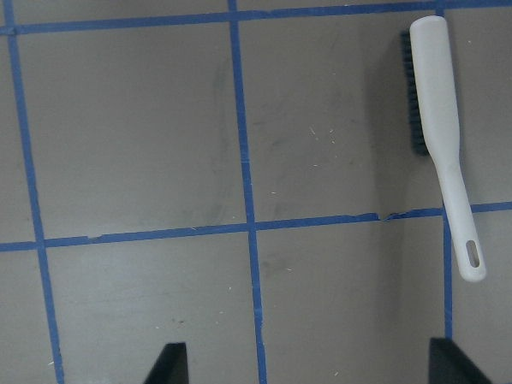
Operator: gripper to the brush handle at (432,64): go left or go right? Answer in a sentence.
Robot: For the brush handle at (432,64), it's right.
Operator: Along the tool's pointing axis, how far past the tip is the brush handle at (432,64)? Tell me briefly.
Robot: About 27.1 cm.
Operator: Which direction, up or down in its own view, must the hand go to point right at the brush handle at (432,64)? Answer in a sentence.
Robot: Move the hand up.
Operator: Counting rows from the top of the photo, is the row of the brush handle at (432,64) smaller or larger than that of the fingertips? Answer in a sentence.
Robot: The row number is smaller for the brush handle at (432,64).
